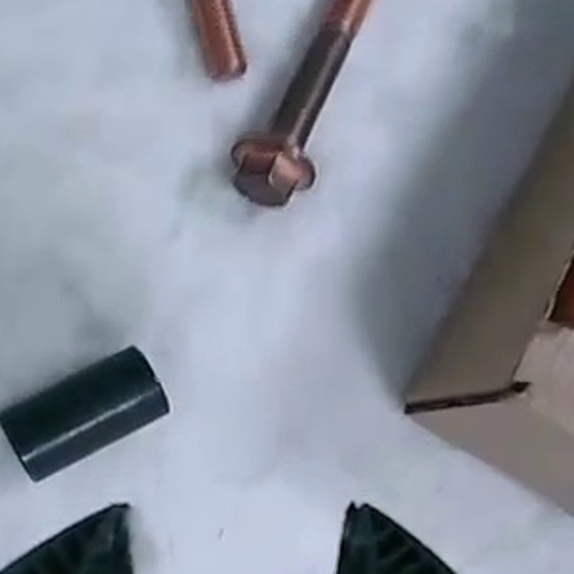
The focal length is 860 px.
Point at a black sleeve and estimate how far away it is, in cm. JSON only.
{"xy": [84, 415], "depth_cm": 18.3}
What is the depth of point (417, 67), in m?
0.215
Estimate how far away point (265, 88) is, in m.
0.209
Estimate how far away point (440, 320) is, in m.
0.211
